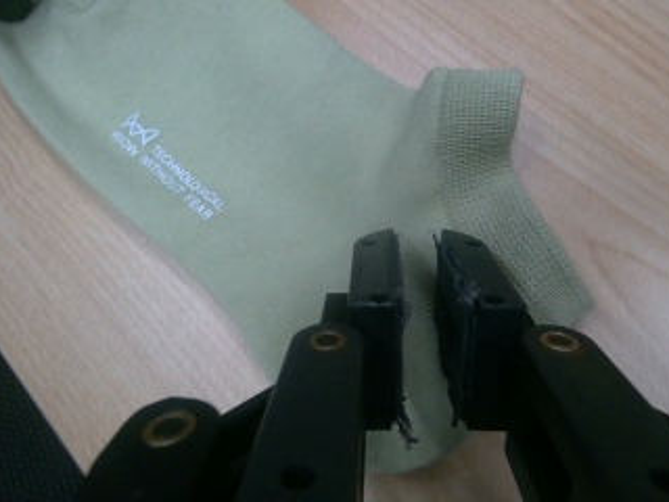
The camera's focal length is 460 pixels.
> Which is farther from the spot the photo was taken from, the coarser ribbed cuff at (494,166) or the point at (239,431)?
the coarser ribbed cuff at (494,166)
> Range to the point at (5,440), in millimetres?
approx. 119 mm
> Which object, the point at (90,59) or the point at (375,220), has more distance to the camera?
the point at (90,59)
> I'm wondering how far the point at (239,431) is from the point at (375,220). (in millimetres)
approx. 52 mm
